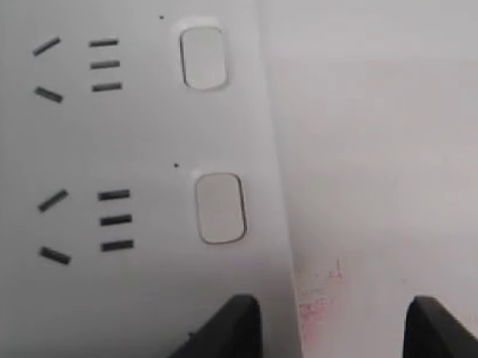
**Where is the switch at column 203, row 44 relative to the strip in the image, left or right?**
right

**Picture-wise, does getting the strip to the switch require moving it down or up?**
up

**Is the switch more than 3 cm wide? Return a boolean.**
False

